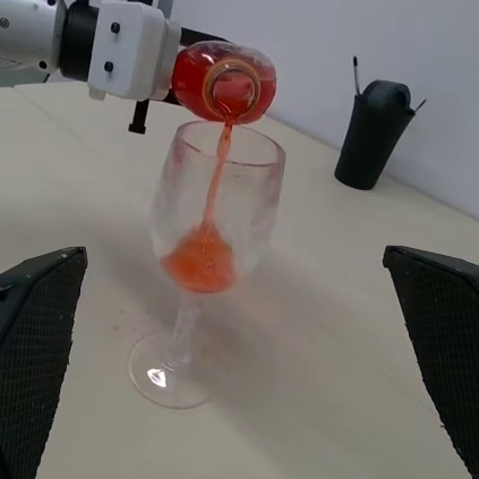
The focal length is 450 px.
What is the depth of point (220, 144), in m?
0.257
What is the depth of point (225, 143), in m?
0.256
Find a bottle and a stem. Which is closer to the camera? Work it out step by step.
Bottle: pixel (224, 80), depth ≈ 24.0 cm
Stem: pixel (181, 339), depth ≈ 31.3 cm
Comparison: 24.0 < 31.3
Closer to the camera: bottle
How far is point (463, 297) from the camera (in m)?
0.075
